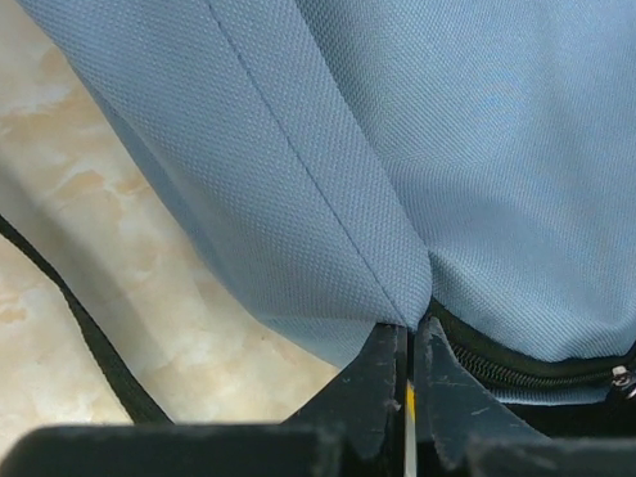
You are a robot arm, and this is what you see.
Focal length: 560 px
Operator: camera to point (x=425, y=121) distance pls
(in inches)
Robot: around 6.3 in
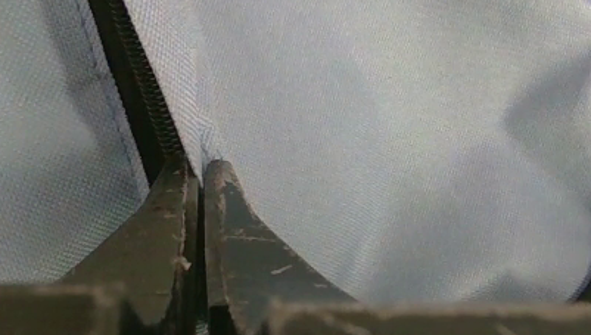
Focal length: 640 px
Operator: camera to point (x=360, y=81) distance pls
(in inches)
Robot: around 8.7 in
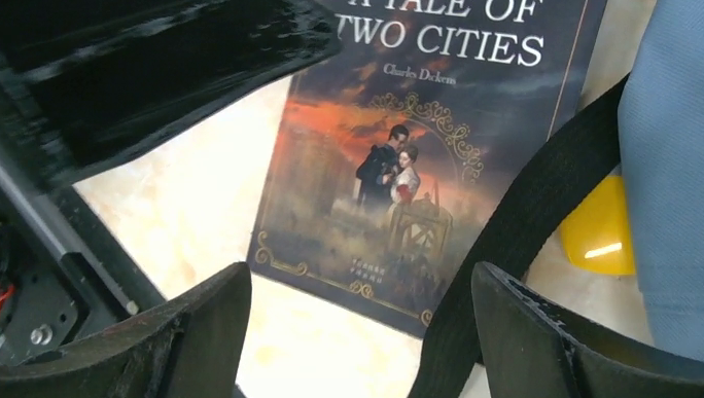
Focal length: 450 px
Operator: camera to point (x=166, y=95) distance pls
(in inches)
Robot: around 4.4 in
